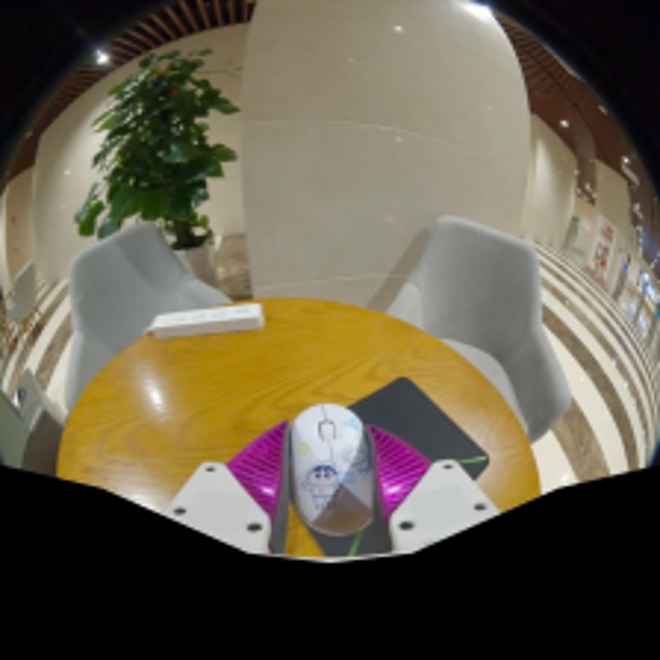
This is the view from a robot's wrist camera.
i need the depth for the surface at (266, 293)
[a] 552 millimetres
[b] 979 millimetres
[c] 1736 millimetres
[d] 3078 millimetres
[b]
Which of the surface at (490, 405) and the surface at (184, 207) is at the greater distance from the camera?
[a] the surface at (490, 405)
[b] the surface at (184, 207)
[b]
Say the depth of the surface at (475, 187).
[a] 528 millimetres
[b] 882 millimetres
[b]
Compute the depth of the surface at (313, 234) in camera coordinates.
[a] 425 millimetres
[b] 205 millimetres
[c] 878 millimetres
[c]
Report the depth value at the surface at (337, 237).
[a] 1319 millimetres
[b] 624 millimetres
[c] 907 millimetres
[d] 1917 millimetres
[c]
Where along the depth axis is the surface at (234, 190), counting from the camera?
[a] 692 millimetres
[b] 1705 millimetres
[c] 1086 millimetres
[d] 2675 millimetres
[d]
